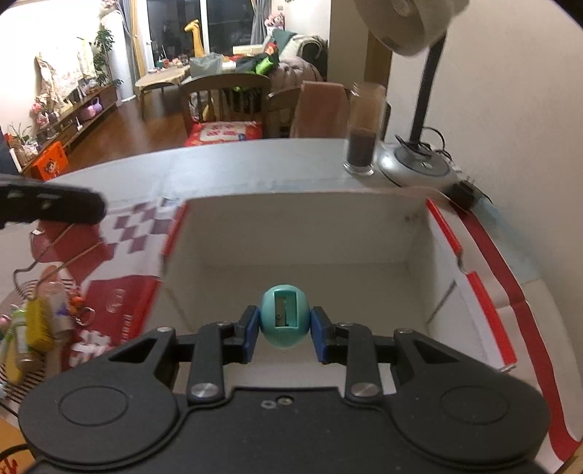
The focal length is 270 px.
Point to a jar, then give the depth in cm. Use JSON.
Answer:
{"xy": [363, 135], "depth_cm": 44.7}

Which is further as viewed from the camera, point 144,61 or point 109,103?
point 144,61

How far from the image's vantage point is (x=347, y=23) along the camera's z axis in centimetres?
138.7

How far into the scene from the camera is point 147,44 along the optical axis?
3.17 meters

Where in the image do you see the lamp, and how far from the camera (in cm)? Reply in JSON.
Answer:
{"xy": [415, 160], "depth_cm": 49.2}

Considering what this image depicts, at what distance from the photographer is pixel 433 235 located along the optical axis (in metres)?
0.27

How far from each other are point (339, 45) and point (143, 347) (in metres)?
2.12

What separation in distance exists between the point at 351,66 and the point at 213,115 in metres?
1.09

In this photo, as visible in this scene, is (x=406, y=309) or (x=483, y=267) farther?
(x=483, y=267)

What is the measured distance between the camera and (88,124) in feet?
8.46

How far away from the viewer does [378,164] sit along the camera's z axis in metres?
0.52

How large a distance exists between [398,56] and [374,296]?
3.170 feet

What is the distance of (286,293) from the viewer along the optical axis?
141 millimetres

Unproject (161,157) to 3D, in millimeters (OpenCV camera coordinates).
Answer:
(-291, -213, 561)

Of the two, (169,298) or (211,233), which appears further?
(211,233)

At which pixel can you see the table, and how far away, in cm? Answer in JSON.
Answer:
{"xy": [226, 164], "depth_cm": 52.4}

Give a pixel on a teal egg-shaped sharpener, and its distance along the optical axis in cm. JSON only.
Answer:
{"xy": [285, 321], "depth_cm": 13.6}

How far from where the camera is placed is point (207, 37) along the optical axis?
11.060 feet

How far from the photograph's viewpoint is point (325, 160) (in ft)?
1.76

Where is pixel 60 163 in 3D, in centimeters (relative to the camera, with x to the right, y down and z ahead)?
(-238.5, -90.0, 200.9)

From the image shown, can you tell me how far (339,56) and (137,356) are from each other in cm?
212.8
